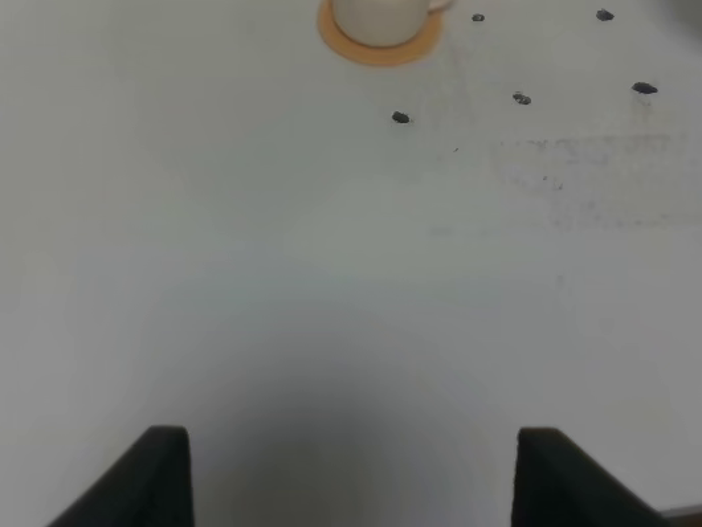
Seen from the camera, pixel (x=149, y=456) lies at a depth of 10.6 centimetres.
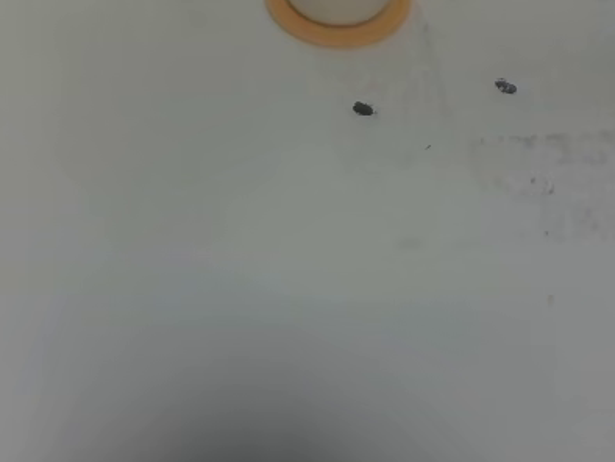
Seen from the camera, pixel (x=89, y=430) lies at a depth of 33.0 centimetres.
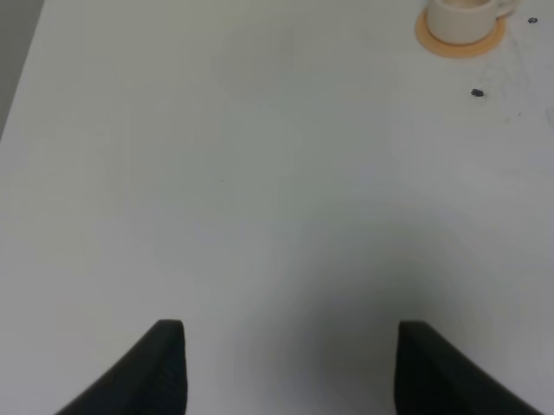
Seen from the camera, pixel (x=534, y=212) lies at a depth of 33.5 centimetres.
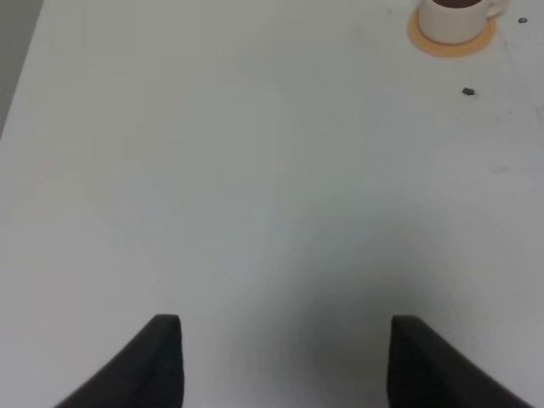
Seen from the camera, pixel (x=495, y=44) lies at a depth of 40.3 centimetres.
